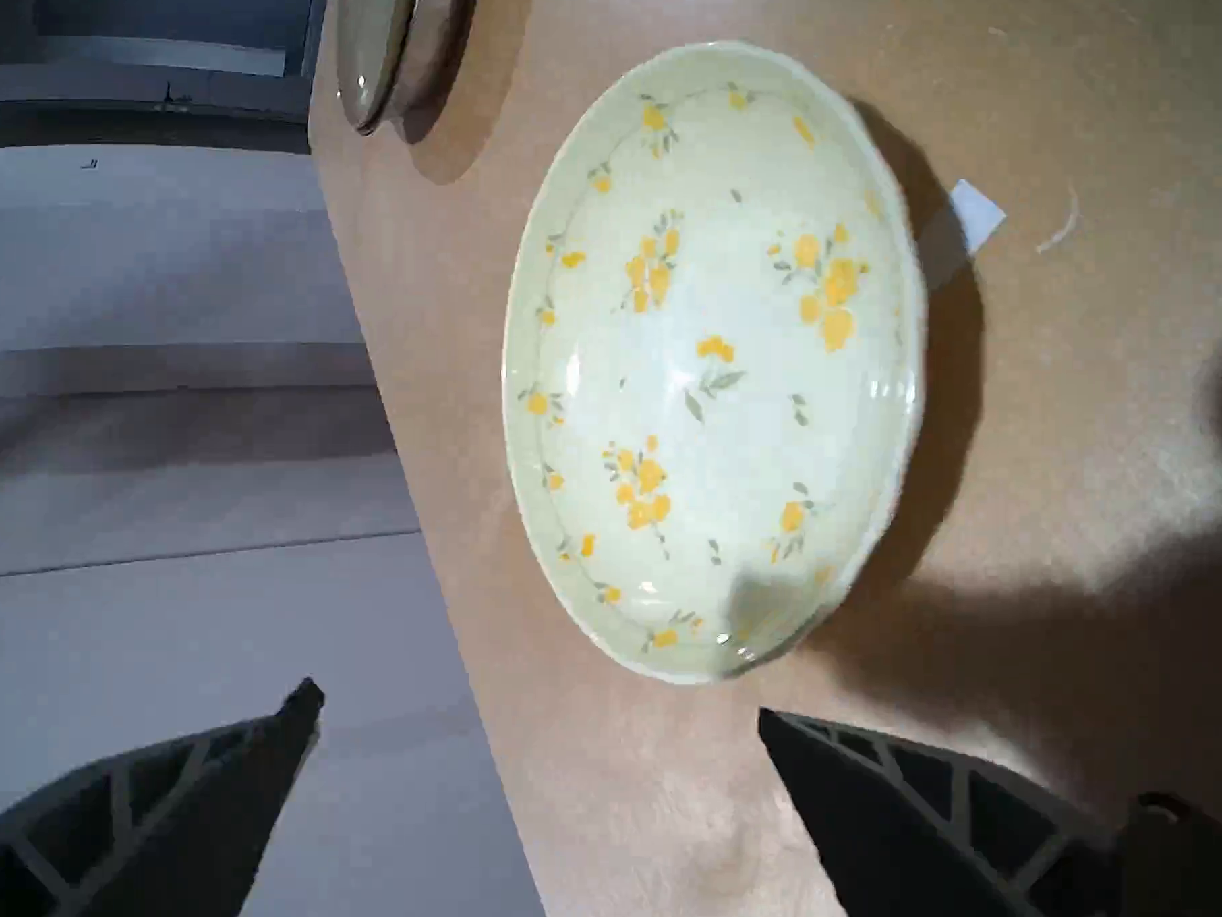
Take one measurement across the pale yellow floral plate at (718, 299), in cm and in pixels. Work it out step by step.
Physical size ≈ 16.7 cm
Edge pixels: (706, 681), (721, 43)
Size in the image = √((721 − 706)² + (681 − 43)²) = 638 px
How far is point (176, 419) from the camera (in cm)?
191.5
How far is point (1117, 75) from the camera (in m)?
0.101
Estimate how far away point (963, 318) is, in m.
0.142
